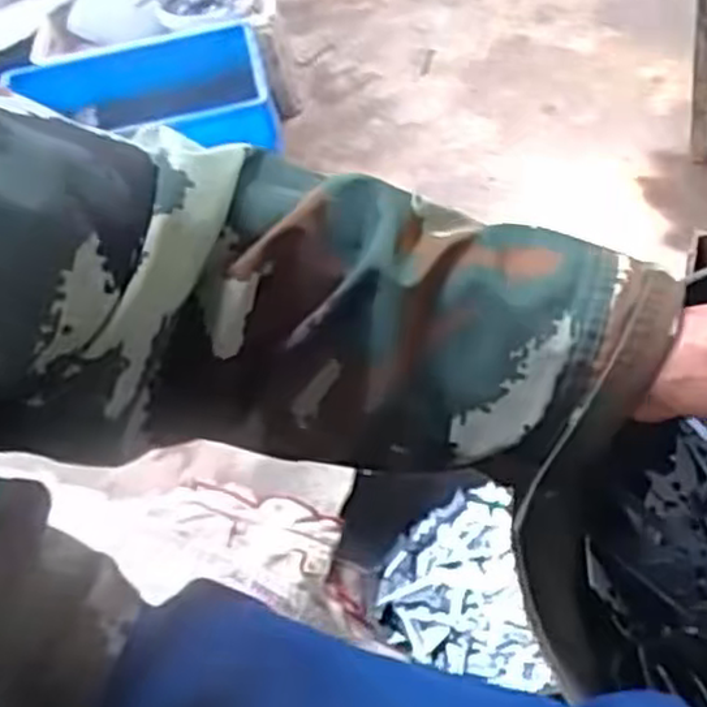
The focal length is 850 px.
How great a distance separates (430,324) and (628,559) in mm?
199

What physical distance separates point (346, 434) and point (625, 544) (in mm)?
189

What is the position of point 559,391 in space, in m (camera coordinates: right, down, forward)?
(0.096, 0.016, 0.386)

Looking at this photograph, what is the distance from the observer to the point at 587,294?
1.242ft

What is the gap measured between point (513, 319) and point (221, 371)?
134 mm

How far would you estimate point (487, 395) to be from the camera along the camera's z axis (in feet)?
1.295

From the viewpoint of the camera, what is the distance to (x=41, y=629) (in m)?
0.412

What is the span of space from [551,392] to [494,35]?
7.908 ft

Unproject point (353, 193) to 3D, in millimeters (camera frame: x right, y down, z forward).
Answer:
(3, -74, 390)

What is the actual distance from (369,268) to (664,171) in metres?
1.743

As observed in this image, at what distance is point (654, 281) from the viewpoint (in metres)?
0.384

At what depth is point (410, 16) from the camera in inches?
108.48

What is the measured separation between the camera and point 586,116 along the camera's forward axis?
2.194 metres

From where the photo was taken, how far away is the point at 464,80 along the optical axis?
243.5cm

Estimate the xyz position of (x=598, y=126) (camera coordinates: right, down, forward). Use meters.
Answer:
(0.663, -0.616, 2.166)

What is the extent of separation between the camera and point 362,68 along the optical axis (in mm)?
2571

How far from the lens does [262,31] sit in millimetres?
2300

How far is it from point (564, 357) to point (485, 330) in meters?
0.039
